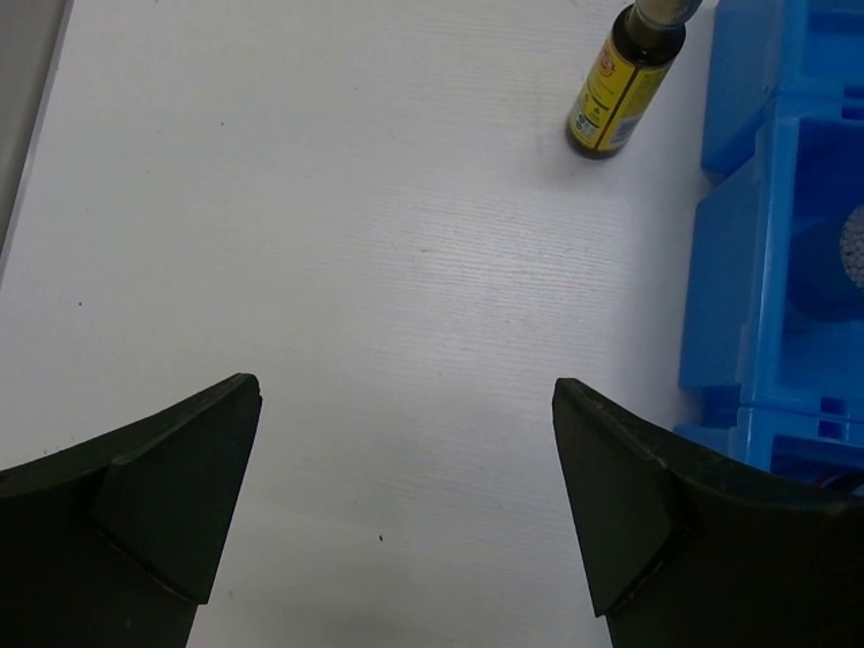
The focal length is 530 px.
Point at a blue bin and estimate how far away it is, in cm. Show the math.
Pixel: (772, 343)
Edge pixels: (772, 101), (772, 408)
Apparent size = 408 - 101 = 307 px
Physical size ~ 15.0 cm
Depth = focal length * physical size / apparent size = 530 * 15.0 / 307 = 25.9 cm
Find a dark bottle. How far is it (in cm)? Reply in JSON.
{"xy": [643, 43], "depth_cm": 26.6}
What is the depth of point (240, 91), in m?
0.39
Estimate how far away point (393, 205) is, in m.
0.38
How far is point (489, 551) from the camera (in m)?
0.34
